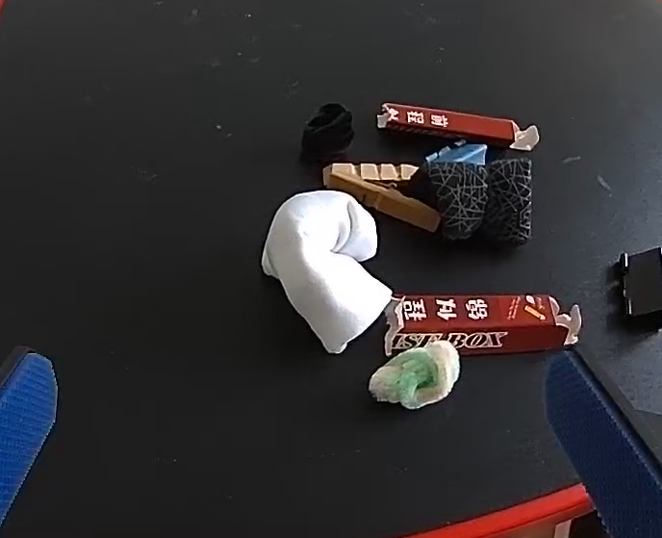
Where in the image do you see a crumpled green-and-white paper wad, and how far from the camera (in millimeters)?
[415,375], 229 millimeters

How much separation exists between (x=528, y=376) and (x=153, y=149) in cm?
22.4

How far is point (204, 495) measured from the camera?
8.25 inches

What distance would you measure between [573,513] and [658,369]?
85 millimetres

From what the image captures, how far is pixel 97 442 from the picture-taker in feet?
0.705

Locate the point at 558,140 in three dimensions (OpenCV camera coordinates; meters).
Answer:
(0.144, -0.077, 0.348)

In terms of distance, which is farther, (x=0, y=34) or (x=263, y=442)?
(x=0, y=34)

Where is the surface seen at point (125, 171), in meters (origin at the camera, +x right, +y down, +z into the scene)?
(-0.108, -0.050, 0.296)

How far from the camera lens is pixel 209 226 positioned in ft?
0.927

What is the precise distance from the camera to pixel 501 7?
1.449 ft

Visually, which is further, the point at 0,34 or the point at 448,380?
the point at 0,34

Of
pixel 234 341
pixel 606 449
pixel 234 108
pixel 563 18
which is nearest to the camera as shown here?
pixel 606 449

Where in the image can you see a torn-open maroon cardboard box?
(482, 322)

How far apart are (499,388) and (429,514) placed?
0.065 m

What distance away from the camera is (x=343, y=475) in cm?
22.0

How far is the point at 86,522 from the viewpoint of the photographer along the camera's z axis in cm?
19.6

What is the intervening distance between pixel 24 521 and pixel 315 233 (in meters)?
0.162

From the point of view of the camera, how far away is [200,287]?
0.860 ft

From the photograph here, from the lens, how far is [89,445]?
0.214m
